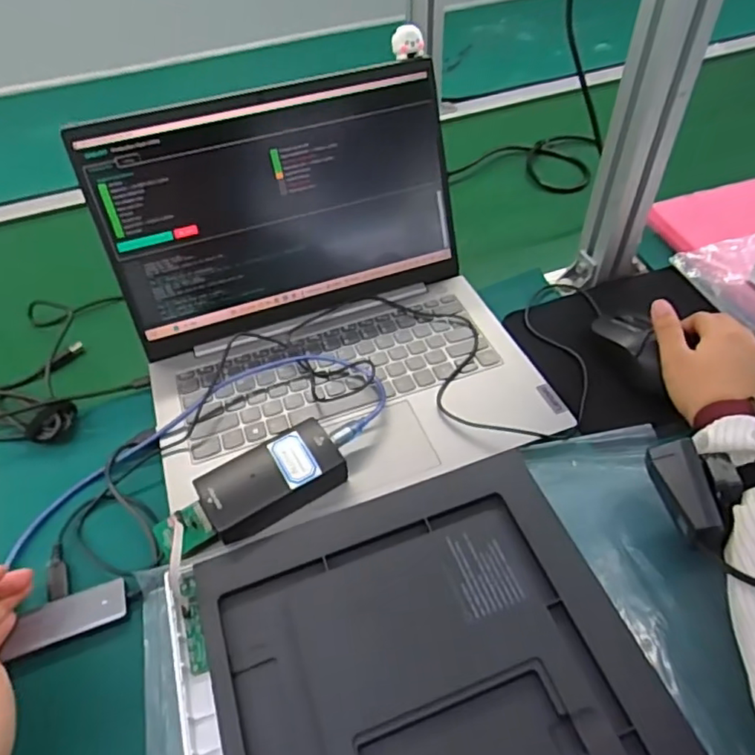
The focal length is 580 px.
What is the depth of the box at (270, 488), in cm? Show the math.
Edge pixels: (206, 516), (336, 446)
True span ≈ 10.9 cm
Span in the image = √((336 - 206)² + (516 - 446)²) = 148 px
Depth = focal length · true span / span in the image = 580 · 10.9 / 148 = 42.7 cm
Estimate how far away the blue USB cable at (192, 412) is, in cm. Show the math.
Edge pixels: (14, 543), (384, 406)
True span ≈ 31.8 cm
Span in the image = √((384 - 14)² + (543 - 406)²) = 395 px
Depth = focal length · true span / span in the image = 580 · 31.8 / 395 = 46.7 cm
